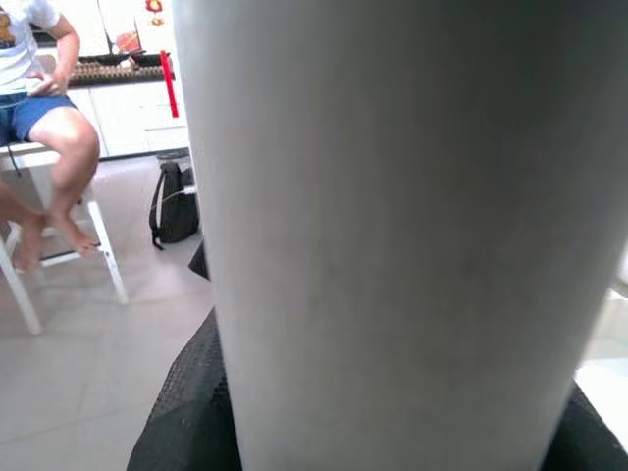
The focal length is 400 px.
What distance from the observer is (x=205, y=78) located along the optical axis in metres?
0.050

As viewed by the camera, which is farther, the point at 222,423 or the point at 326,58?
the point at 222,423

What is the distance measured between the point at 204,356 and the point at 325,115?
0.046m

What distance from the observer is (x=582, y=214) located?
1.89 inches

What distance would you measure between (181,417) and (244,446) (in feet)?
0.040

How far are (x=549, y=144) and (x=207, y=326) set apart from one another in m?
0.063

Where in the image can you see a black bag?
[176,210]

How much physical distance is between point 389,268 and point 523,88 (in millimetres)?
25

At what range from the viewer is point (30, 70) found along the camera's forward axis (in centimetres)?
121.8

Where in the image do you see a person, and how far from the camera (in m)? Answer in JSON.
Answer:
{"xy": [39, 128], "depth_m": 1.154}

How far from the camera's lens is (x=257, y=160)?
0.162 ft

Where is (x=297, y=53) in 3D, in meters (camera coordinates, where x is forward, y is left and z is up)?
(0.043, 0.002, 0.020)

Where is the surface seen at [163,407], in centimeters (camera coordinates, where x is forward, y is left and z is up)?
(6.3, 2.4, -2.8)

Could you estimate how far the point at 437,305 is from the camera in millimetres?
51

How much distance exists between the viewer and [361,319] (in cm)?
5.2

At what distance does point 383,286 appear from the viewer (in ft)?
0.165

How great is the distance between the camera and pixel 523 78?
0.138 ft
